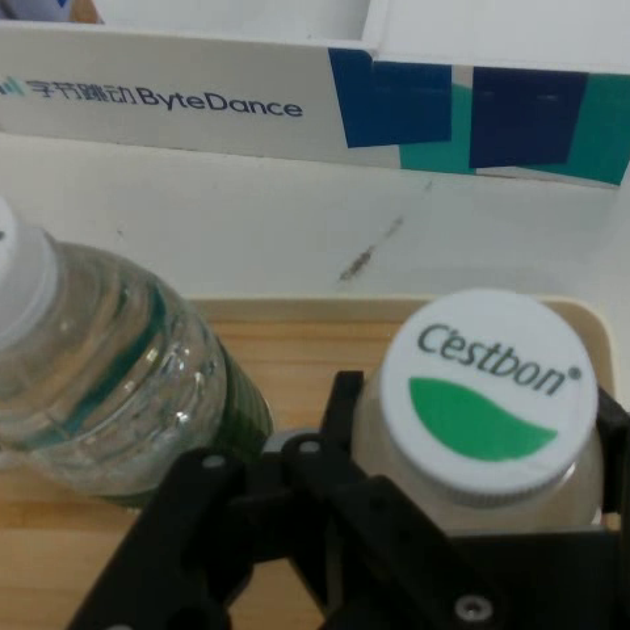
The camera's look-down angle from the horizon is 67°.
